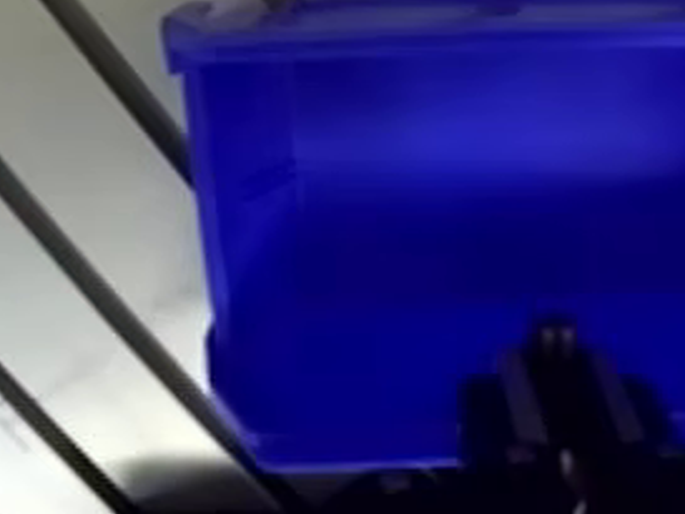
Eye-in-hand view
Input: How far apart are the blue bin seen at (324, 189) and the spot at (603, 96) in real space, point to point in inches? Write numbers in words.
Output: Three inches.
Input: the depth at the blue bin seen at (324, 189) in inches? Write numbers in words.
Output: Eleven inches.
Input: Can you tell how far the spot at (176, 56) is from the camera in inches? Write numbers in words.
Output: Nine inches.
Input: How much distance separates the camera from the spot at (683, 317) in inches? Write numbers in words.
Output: Ten inches.
